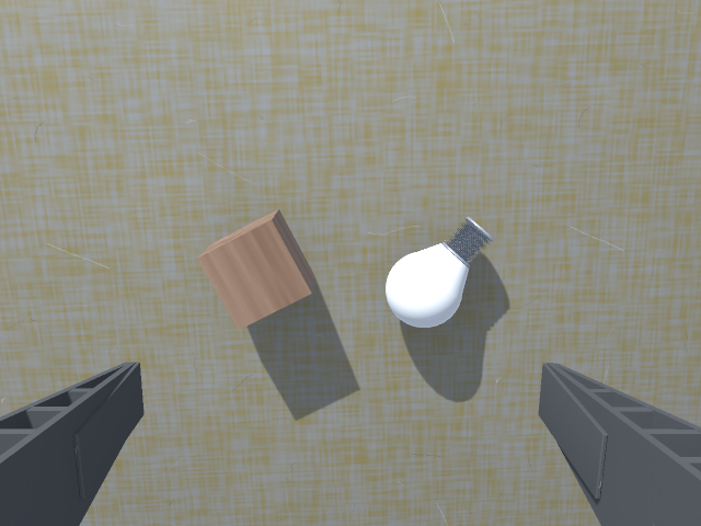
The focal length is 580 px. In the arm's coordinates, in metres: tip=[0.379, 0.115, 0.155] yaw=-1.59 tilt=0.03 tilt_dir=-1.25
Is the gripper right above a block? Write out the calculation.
Block: at (257, 270)
Spot straight below the gripper: (335, 262)
Error right in the image ≈ -0.033 m
Error up in the image ≈ 0.004 m
Image right, in the arm's axes = (cos(yaw), sin(yaw)) = (cos(-1.59), sin(-1.59)) = (-0.019, -1.000)
Image up, in the arm's axes = (-sin(yaw), cos(yaw)) = (1.000, -0.019)
Move = error right × image right + error up × image up = -0.033 × (-0.019, -1.000) + 0.004 × (1.000, -0.019) = (0.005, 0.033) m
Target = tip + move = (0.379, 0.115) + (0.005, 0.033) = (0.384, 0.148) m
Length of the move = √(0.005² + 0.033²) = 0.033 m
Lined up (within 0.02 m)? 0.033 ≥ 0.02, so no
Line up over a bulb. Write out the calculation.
Bulb: at (434, 278)
Spot straight below the gripper: (335, 262)
Error right in the image ≈ 0.042 m
Error up in the image ≈ 0.000 m
Image right, in the arm's axes = (cos(yaw), sin(yaw)) = (cos(-1.59), sin(-1.59)) = (-0.019, -1.000)
Image up, in the arm's axes = (-sin(yaw), cos(yaw)) = (1.000, -0.019)
Move = error right × image right + error up × image up = 0.042 × (-0.019, -1.000) + 0.000 × (1.000, -0.019) = (-0.001, -0.042) m
Target = tip + move = (0.379, 0.115) + (-0.001, -0.042) = (0.378, 0.073) m
Length of the move = √((-0.001)² + (-0.042)²) = 0.042 m
Lined up already (within 0.02 m)? 0.042 ≥ 0.02, so no
